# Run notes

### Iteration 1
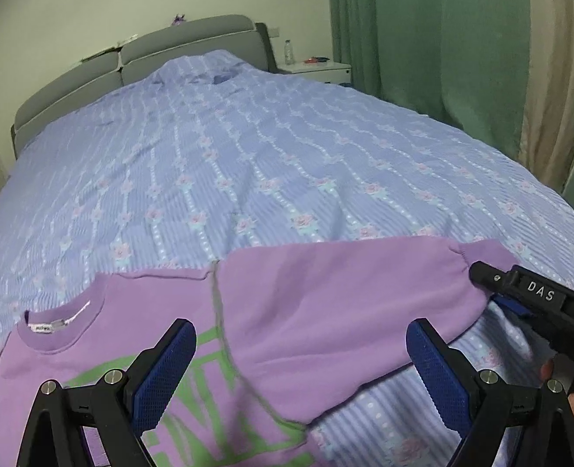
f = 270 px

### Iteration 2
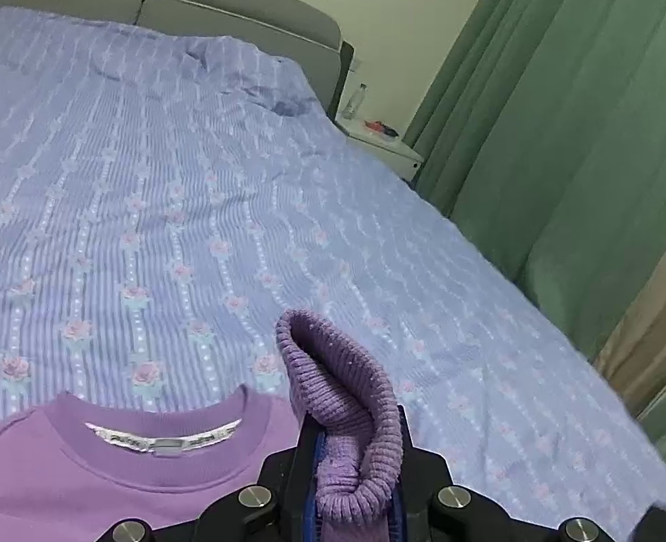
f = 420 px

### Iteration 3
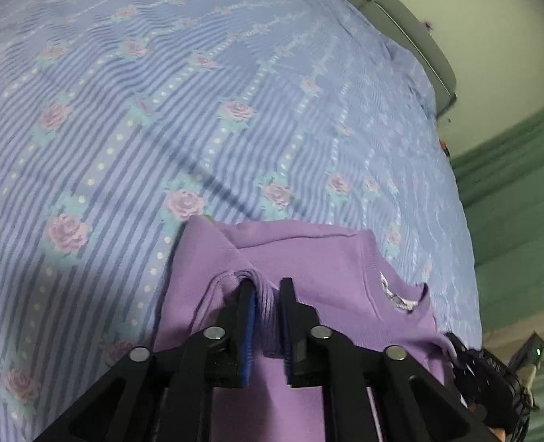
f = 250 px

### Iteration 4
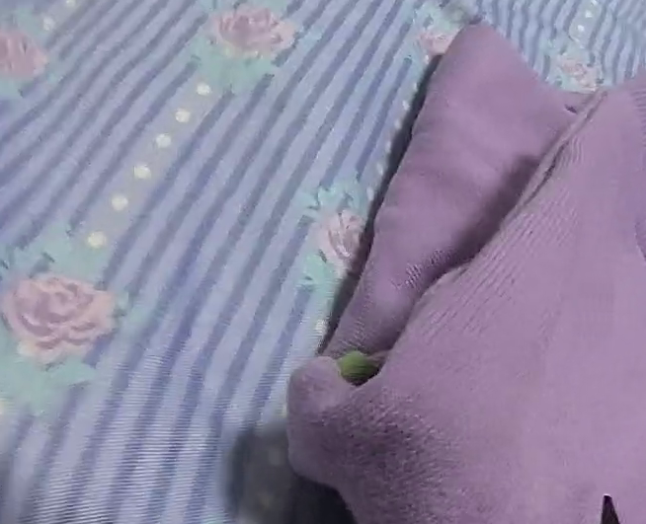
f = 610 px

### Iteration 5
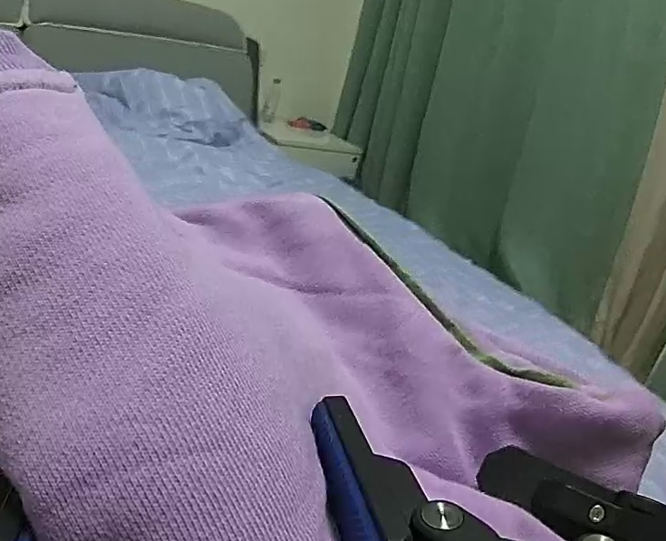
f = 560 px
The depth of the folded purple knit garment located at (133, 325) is 9.7 centimetres.
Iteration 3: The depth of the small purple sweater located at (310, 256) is 15.4 centimetres.
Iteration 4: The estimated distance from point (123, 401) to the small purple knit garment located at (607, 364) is 10.2 centimetres.
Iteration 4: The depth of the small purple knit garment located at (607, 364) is 12.4 centimetres.
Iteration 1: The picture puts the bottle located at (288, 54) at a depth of 171.5 centimetres.
